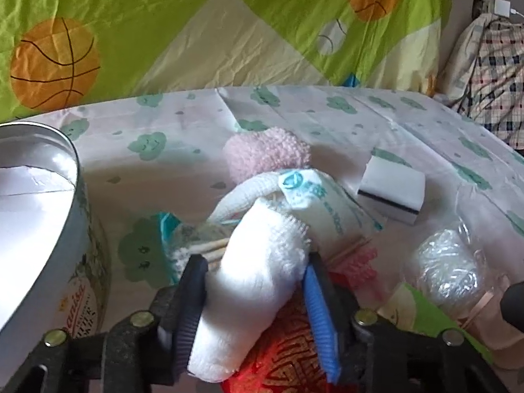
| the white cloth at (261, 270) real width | 31 mm |
